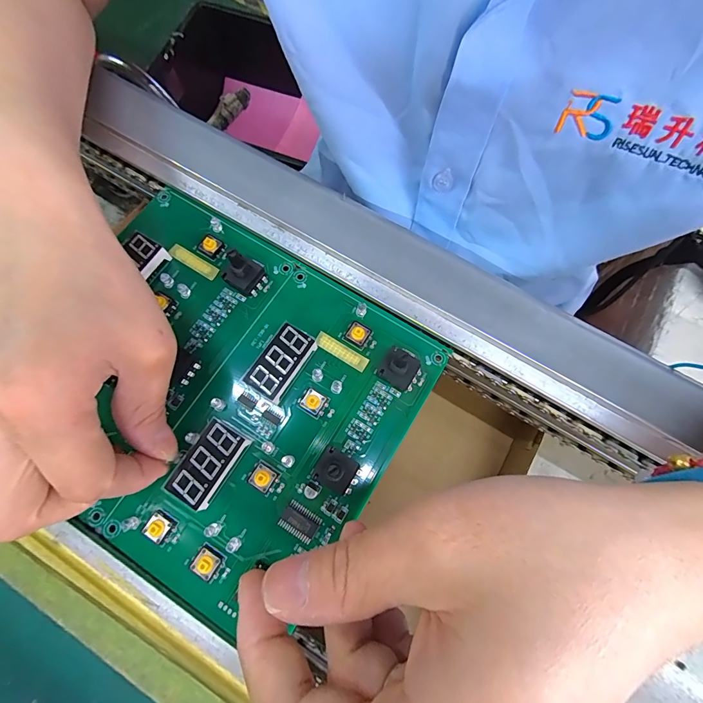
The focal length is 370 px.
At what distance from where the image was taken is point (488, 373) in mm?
205

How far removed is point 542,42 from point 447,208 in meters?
0.085

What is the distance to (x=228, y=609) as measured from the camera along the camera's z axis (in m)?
0.169

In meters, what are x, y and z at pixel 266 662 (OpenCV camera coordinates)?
(-0.025, 0.090, 0.108)

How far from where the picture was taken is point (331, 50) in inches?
7.34

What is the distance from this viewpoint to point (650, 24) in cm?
14.2

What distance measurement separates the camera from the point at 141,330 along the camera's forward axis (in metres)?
0.146

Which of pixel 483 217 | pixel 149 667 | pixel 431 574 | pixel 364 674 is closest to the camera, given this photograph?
pixel 431 574

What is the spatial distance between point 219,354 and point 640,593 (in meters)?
0.187

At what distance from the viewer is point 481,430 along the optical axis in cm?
28.7

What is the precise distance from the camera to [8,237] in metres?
0.133

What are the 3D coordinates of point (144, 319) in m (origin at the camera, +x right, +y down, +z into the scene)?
(-0.082, -0.013, 0.148)

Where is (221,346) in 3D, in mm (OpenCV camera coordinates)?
(-71, -3, 203)

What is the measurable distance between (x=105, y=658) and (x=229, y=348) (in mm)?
140

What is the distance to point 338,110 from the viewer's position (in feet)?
0.666

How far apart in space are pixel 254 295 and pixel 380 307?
0.235 feet

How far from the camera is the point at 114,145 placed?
0.229 meters

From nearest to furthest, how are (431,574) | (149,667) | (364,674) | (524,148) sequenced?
(431,574) → (364,674) → (149,667) → (524,148)

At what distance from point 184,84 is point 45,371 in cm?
125.9

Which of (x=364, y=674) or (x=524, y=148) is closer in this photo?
(x=364, y=674)

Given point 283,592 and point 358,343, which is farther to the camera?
point 358,343

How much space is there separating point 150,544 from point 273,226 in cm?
17.6
